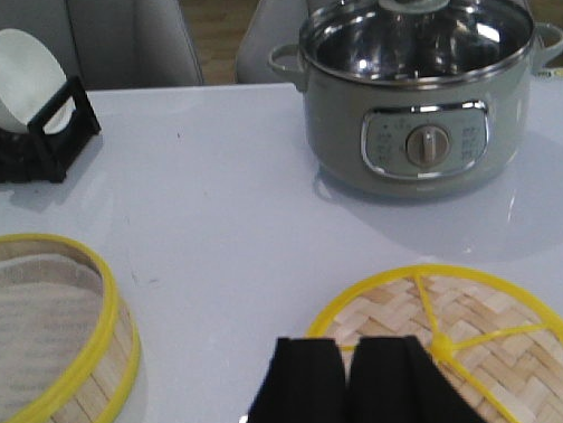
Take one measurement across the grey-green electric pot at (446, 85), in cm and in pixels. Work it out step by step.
Actual size ≈ 25.4 cm
Opposite edges: (299, 32), (522, 134)
Size in the image = √((522 - 299)² + (134 - 32)²) = 245 px
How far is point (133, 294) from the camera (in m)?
0.51
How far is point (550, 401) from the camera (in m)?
0.37
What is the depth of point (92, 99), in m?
0.81
